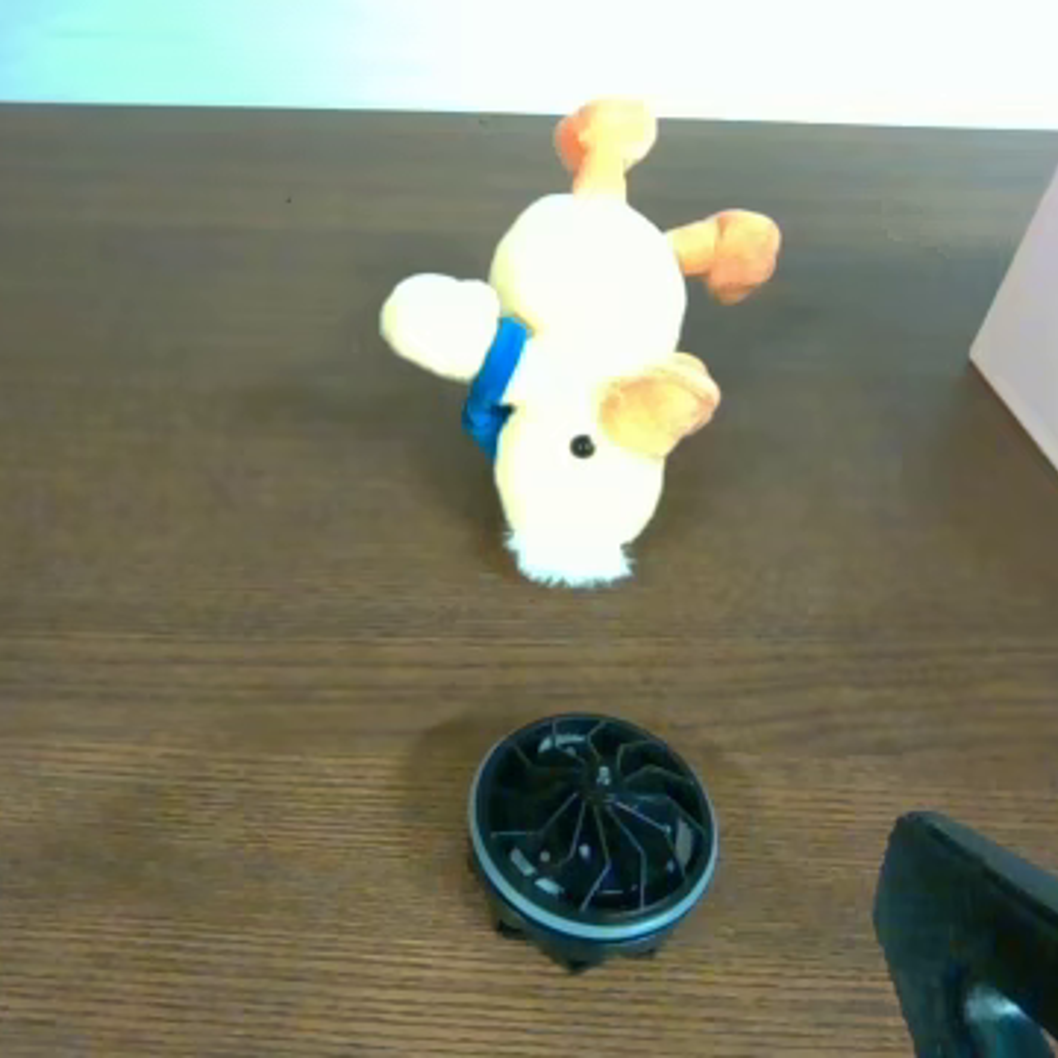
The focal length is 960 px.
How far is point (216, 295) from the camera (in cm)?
39.7
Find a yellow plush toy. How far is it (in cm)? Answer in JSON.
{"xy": [559, 336], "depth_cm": 27.6}
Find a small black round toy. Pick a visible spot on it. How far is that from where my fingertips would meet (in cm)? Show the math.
Where the fingertips would meet: pixel (426, 869), depth: about 9.5 cm
Small black round toy: pixel (592, 809), depth: about 19.7 cm
Forward = object depth - fingertip depth = 19.7 - 9.5 = 10.2 cm
Right of the fingertips: about 3.3 cm
Down from the fingertips: about 2.4 cm
Straight-line distance = sqrt(forward^2 + right^2 + down^2) = sqrt(10.2^2 + 3.3^2 + 2.4^2) = 11.0 cm
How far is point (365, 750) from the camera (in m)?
0.237
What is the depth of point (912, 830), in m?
0.091
